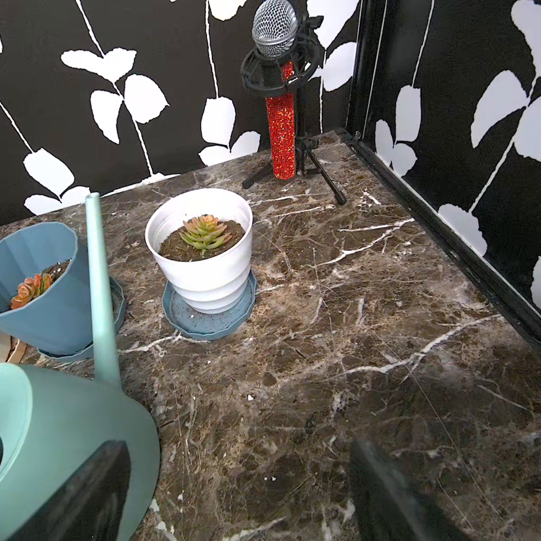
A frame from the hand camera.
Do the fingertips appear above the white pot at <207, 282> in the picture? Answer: no
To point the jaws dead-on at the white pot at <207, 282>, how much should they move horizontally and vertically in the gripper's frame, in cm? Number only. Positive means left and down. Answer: (3.4, 7.3)
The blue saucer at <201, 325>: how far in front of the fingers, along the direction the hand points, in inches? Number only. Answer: 11.1
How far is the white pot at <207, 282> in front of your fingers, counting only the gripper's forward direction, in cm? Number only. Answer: 24.7
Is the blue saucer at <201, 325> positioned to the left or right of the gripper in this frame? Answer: left
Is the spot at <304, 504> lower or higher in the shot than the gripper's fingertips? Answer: lower
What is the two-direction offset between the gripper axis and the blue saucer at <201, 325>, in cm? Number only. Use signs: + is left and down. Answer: (4.9, 15.3)
